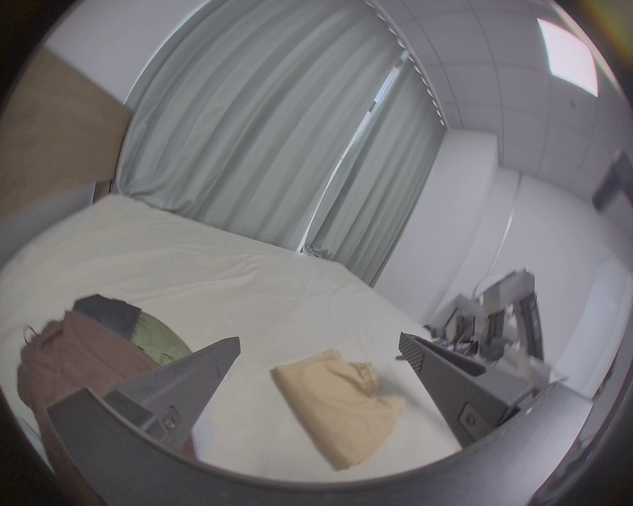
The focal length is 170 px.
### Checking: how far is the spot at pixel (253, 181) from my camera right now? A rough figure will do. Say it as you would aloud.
One thousand fifty-nine millimetres

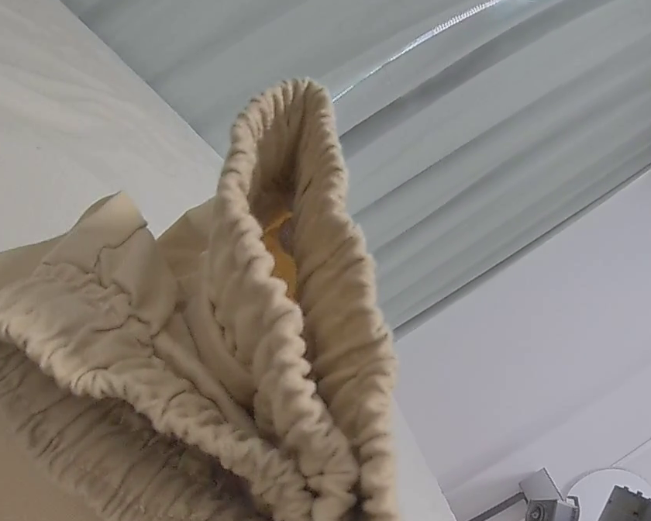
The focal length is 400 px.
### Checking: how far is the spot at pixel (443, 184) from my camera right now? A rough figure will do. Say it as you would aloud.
One thousand six hundred forty-eight millimetres

